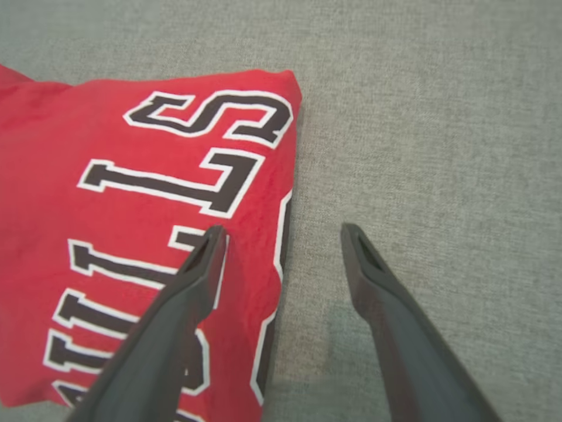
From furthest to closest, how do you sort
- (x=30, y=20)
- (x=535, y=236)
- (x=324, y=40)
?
(x=30, y=20) → (x=324, y=40) → (x=535, y=236)

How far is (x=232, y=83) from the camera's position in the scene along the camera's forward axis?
140mm

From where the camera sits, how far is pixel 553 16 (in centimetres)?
13.7

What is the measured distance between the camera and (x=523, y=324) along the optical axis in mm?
108

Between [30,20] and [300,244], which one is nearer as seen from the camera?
[300,244]

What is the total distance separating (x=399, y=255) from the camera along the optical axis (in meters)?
0.119

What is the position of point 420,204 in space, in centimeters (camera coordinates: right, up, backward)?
(5.8, 0.3, -12.3)

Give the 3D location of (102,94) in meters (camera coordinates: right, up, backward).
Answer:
(-0.101, 0.066, -0.156)

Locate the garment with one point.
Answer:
(103, 206)

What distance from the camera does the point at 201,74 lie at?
0.161 m

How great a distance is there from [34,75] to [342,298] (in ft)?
0.805

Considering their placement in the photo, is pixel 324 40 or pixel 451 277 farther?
pixel 324 40

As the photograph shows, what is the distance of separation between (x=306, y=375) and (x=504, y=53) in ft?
0.562

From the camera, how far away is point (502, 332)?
10.8 cm

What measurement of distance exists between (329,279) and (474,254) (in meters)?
0.058

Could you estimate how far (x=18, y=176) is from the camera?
142 millimetres

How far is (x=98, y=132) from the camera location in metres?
0.144

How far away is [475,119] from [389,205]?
55 millimetres
